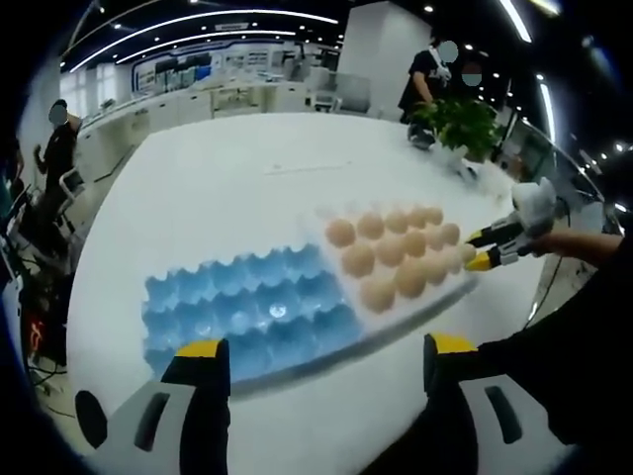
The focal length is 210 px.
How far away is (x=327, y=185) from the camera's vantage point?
453 millimetres

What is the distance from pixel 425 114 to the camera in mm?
704

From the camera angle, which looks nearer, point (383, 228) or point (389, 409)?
point (389, 409)

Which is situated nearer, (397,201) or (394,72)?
(397,201)

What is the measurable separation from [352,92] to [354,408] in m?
2.95

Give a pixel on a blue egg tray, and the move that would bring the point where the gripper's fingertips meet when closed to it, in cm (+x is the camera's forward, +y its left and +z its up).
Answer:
[247, 308], offset (8.5, 7.9, -2.2)

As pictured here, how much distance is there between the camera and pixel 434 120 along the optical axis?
67.0cm

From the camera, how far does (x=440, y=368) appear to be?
68 millimetres

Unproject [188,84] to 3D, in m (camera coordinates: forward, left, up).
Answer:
(2.250, 2.291, 2.659)

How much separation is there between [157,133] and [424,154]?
1203 millimetres

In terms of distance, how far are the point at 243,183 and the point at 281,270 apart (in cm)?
25.5

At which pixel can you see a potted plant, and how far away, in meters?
(461,119), 0.568 meters

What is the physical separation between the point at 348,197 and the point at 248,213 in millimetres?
206

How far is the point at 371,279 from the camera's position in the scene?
25.5cm

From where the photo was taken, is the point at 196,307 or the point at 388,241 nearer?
the point at 196,307

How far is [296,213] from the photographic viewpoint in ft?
1.22

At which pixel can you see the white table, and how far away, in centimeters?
(237, 188), 39.9 centimeters

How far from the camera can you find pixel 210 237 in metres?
0.30

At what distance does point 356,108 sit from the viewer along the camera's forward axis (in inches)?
92.26

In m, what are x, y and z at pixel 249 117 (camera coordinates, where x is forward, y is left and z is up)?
(0.787, 0.331, 0.558)
